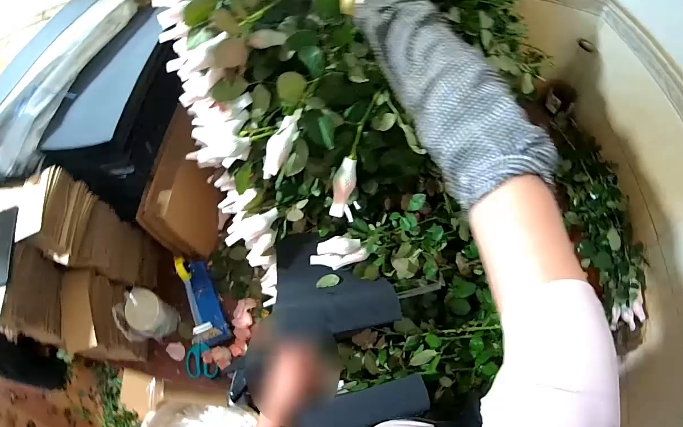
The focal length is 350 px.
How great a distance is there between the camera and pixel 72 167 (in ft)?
1.703

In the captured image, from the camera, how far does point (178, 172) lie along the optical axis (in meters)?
0.681

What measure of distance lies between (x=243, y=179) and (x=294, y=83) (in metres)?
0.240

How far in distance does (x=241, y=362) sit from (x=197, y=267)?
251mm

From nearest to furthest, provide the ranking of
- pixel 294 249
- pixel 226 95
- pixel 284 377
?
pixel 226 95, pixel 284 377, pixel 294 249

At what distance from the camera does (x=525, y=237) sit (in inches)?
9.20

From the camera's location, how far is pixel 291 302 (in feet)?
2.113

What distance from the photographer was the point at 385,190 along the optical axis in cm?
73.3

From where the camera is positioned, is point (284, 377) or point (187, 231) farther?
point (187, 231)

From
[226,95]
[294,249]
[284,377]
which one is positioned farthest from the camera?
[294,249]

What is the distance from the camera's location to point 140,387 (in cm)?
118.0

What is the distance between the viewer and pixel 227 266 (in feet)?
2.658

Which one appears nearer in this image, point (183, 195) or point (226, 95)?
point (226, 95)

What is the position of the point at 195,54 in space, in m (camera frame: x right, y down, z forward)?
(-0.204, -0.220, 0.416)

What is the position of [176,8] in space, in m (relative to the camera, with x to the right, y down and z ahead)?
(-0.266, -0.325, 0.437)

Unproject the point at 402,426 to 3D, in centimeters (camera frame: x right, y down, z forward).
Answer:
(5.8, 20.0, 27.5)

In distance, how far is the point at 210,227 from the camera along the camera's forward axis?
78.8 cm

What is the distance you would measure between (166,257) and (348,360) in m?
0.566

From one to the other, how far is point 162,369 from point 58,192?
0.464 meters

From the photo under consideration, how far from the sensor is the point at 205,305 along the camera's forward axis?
0.721 metres

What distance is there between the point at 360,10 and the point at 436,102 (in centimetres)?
15.4

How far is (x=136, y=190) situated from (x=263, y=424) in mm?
528

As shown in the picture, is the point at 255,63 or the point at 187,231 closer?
the point at 255,63
